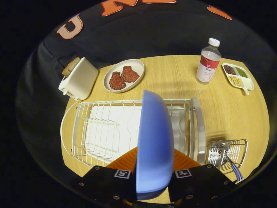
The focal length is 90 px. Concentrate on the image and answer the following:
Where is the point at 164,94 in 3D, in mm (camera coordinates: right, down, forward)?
(85, -36, 301)

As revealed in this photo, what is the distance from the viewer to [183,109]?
24.3cm

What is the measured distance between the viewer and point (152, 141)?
0.077 metres

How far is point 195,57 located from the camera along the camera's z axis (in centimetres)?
33.5

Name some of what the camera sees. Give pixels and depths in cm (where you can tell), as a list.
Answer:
- basket (226, 154)
- tabletop (225, 104): 21.1 cm
- spoon (235, 170)
- white dish rack (103, 127): 30.6 cm
- blue plate (154, 138)

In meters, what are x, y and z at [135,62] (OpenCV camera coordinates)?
(-0.019, -0.217, 0.402)

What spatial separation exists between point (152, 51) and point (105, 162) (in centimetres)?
60.6

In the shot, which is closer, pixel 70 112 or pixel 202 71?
pixel 202 71

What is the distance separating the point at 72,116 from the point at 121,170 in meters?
0.486

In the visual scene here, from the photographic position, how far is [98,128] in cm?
31.2

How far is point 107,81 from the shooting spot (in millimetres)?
400

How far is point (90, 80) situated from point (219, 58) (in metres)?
0.523

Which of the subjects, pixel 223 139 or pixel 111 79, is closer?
pixel 223 139

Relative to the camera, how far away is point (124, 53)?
472mm

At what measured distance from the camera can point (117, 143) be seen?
0.267 metres

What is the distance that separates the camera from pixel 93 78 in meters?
0.442

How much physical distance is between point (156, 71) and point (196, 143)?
1.082 feet

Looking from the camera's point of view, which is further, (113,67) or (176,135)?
(113,67)
